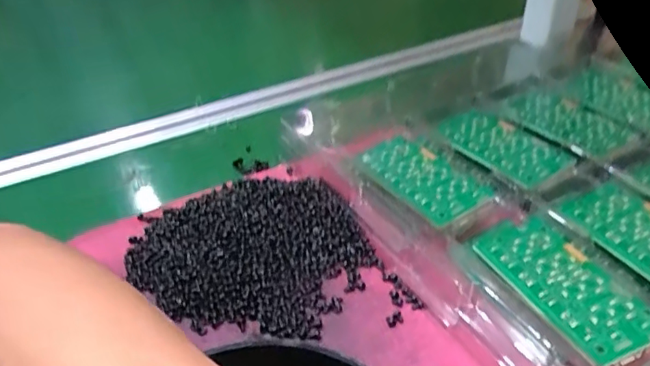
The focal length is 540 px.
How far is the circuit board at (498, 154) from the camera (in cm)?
39.2
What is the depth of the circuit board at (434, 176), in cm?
35.8
